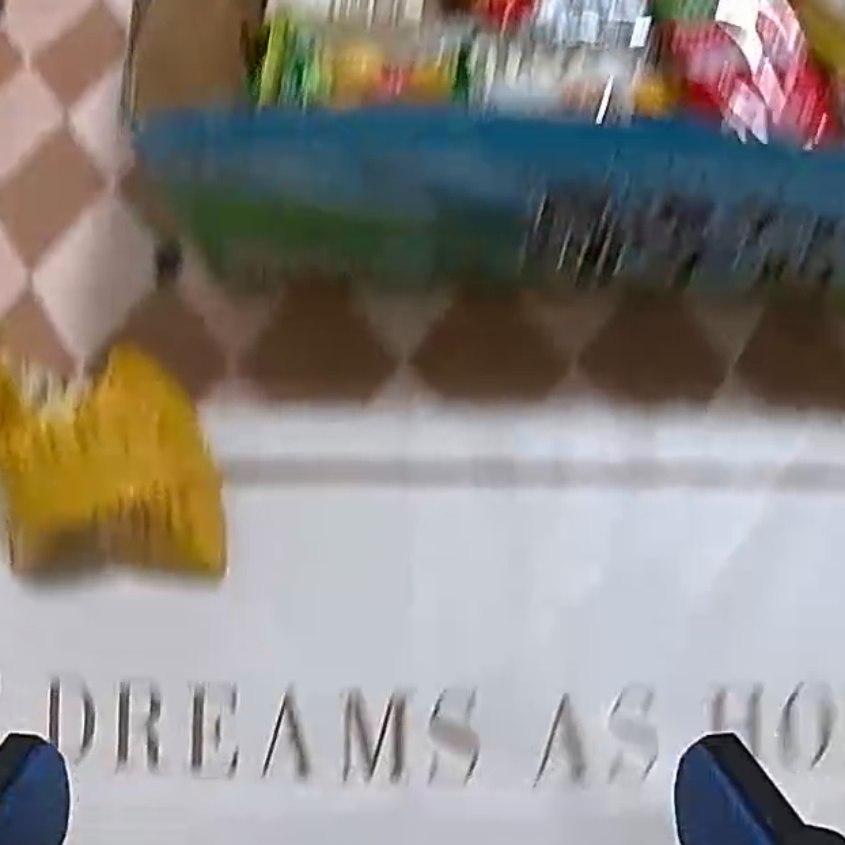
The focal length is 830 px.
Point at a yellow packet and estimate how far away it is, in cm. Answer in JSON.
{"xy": [103, 469], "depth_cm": 25.5}
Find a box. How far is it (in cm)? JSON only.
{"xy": [578, 34], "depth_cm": 26.2}
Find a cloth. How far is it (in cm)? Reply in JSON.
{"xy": [362, 616], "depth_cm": 26.0}
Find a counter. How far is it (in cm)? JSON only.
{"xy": [497, 590], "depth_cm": 25.9}
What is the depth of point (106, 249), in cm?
30.2
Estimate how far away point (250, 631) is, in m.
0.262
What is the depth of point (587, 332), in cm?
27.5
